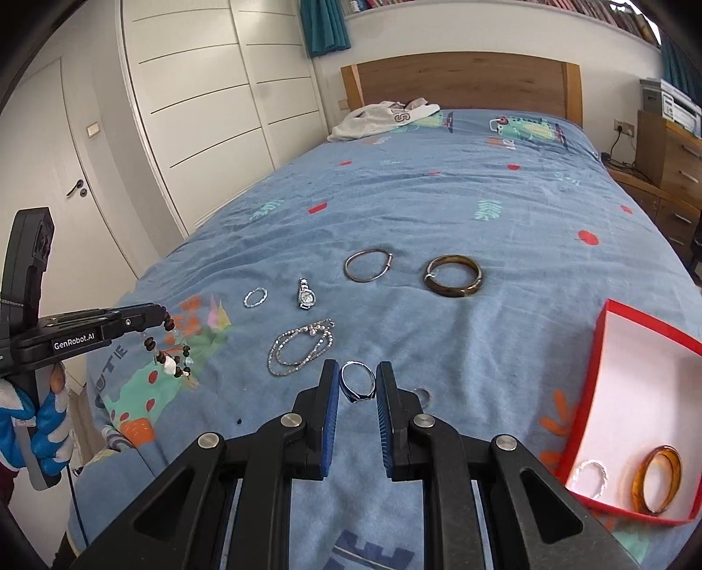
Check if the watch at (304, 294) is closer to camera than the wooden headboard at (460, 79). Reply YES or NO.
YES
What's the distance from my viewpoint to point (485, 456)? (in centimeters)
about 6.2 cm
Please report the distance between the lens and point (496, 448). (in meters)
about 0.061 m
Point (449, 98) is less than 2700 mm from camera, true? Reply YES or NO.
YES
